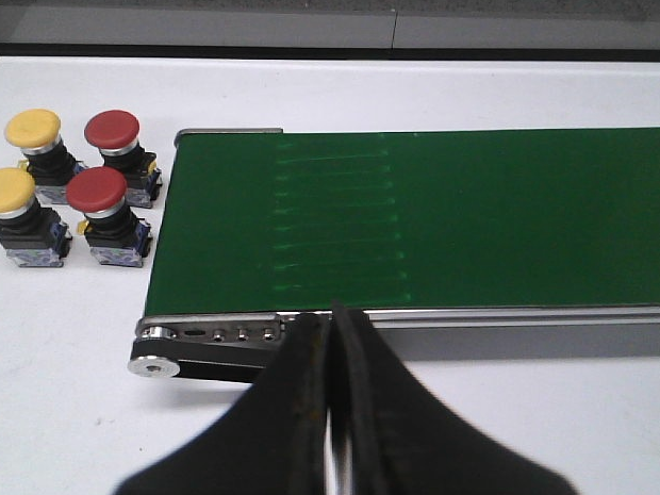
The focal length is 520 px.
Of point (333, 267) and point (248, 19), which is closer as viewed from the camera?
point (333, 267)

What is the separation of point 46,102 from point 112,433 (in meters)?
0.34

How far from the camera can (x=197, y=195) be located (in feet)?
1.15

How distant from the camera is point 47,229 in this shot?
1.219 feet

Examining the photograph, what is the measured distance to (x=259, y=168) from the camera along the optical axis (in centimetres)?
36.5

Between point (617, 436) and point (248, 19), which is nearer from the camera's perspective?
point (617, 436)

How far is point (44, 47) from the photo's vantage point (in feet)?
1.80

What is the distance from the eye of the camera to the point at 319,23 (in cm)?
52.3

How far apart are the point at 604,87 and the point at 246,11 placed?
0.37 meters

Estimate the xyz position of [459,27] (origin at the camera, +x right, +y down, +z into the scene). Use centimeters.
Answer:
(13.1, -22.4, 52.6)

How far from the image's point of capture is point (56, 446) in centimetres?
32.4

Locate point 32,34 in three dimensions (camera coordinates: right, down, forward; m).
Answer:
(-0.308, -0.221, 0.535)

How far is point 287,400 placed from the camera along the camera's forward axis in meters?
0.08

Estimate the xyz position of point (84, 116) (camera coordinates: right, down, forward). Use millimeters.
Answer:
(-232, -124, 492)

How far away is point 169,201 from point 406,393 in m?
0.29

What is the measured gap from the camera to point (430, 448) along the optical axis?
0.218ft

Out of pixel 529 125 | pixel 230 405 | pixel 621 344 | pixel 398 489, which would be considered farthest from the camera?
pixel 529 125

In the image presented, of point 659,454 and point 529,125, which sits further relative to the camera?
point 529,125

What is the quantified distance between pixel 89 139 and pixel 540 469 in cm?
37.8

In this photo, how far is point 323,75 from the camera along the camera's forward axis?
537 millimetres

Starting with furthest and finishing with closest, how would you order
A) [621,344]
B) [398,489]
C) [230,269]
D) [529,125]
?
[529,125], [621,344], [230,269], [398,489]

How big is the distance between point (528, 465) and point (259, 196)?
302 mm

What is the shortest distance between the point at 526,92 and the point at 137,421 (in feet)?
1.50
